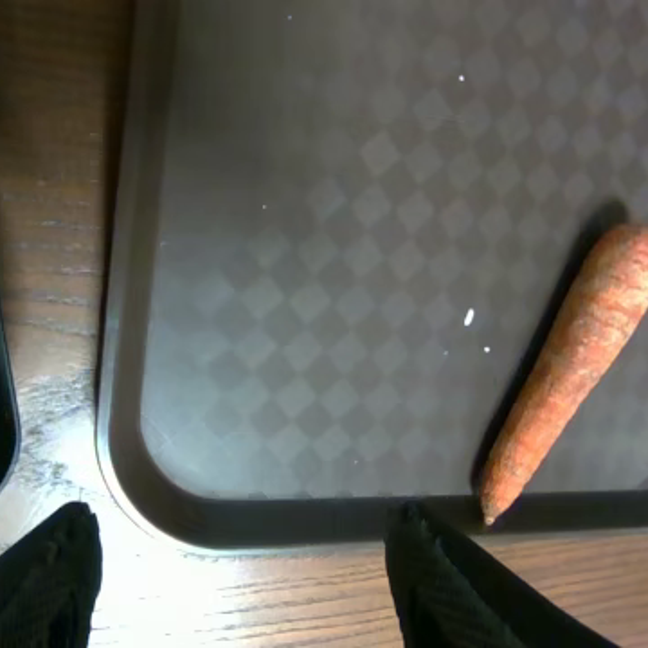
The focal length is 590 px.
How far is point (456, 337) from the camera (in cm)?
22.7
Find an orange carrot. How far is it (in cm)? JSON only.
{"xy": [616, 285], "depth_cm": 21.2}
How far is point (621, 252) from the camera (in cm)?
21.3
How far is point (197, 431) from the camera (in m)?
0.205
